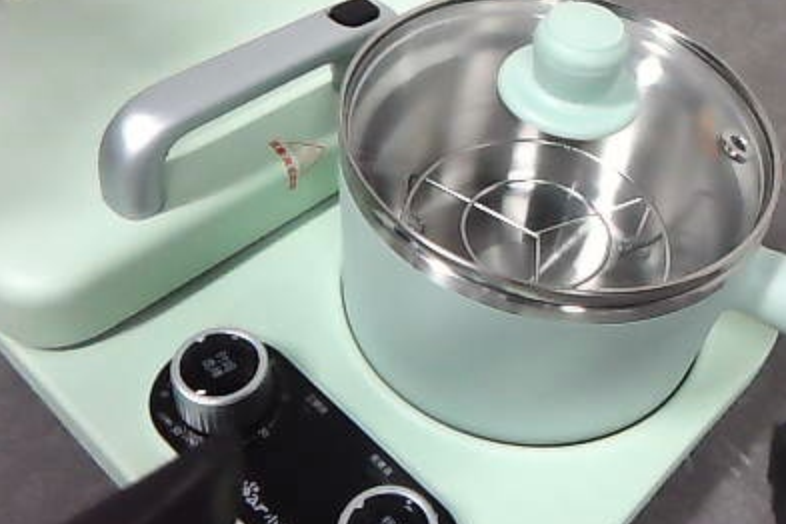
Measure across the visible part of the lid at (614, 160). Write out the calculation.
Real size ~ 14.9 cm
Opposite edges: (341, 130), (776, 178)
Size in the image = sqrt((776 - 341)**2 + (178 - 130)**2) = 438 px
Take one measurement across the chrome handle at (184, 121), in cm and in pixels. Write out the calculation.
Real size ~ 11.1 cm
Opposite edges: (102, 190), (318, 12)
Size in the image = sqrt((318 - 102)**2 + (190 - 12)**2) = 280 px
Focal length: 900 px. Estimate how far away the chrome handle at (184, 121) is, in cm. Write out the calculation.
Depth = focal length * real size / size in the image = 900 * 11.1 / 280 = 35.7 cm
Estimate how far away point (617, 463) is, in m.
0.34
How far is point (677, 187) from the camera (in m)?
0.33
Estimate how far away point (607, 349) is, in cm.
28.9
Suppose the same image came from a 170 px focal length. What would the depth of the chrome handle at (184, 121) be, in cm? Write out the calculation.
Depth = focal length * real size / size in the image = 170 * 11.1 / 280 = 6.7 cm
